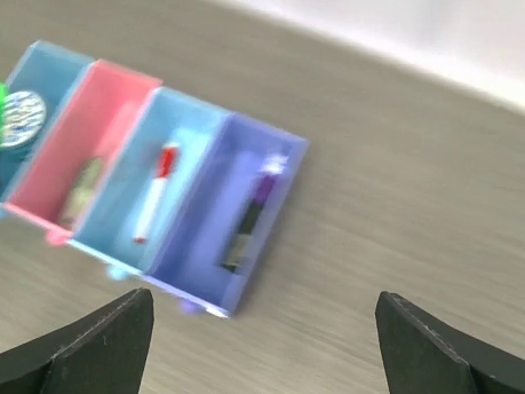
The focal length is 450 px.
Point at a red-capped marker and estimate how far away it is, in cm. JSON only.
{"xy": [168, 156], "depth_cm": 46.1}
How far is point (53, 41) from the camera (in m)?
0.532
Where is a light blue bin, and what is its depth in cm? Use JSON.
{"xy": [179, 118], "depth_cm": 46.1}
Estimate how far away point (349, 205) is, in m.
0.448
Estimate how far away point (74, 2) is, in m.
0.543
